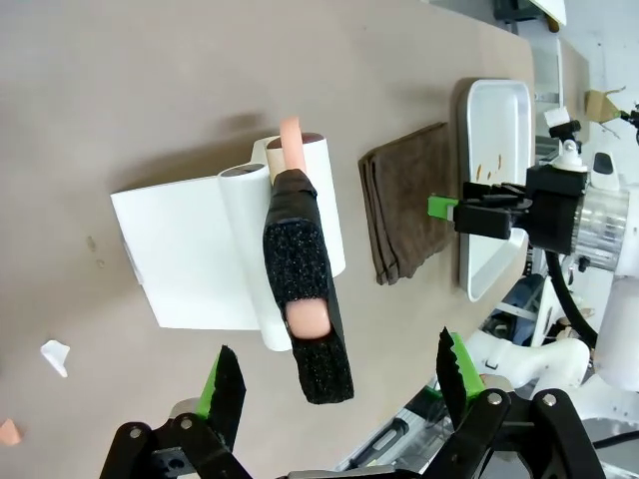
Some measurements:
(1) Figure out whether the surface at <139, 236> or the surface at <599, 77> is nearer the camera. Format: JSON
Solution: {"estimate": "surface at <139, 236>"}
(2) Looking at this photo, what's the depth of the surface at <47, 86>, in centimetres? Format: JSON
Solution: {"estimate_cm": 15.0}
(3) What's the distance from my viewpoint to the surface at <367, 452>, in centimetres? Format: JSON
Solution: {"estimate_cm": 82.0}
(4) How far away from the viewer does the surface at <458, 156> sit, in centimetres? Format: JSON
Solution: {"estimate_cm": 49.0}
(5) Tell me how far it is between the surface at <360, 443> and the surface at <458, 156>. Answer in centimetres. Format: JSON
Solution: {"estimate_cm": 45.9}
(6) depth of the surface at <360, 443>
Answer in centimetres. Format: JSON
Solution: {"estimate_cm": 50.8}
(7) What distance separates the surface at <62, 78> from the camera, in centimetres? Format: JSON
Solution: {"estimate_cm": 15.6}
